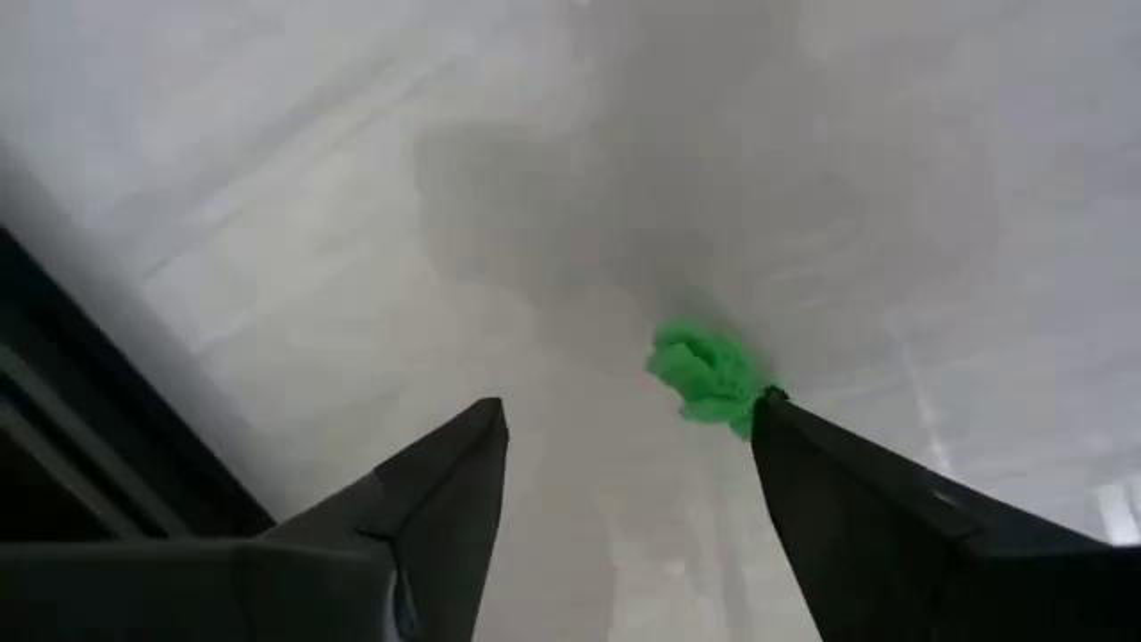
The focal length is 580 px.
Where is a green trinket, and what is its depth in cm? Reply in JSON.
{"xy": [731, 402], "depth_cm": 12.1}
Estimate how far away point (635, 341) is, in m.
0.121
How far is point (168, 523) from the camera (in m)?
0.133
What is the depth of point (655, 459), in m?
0.132
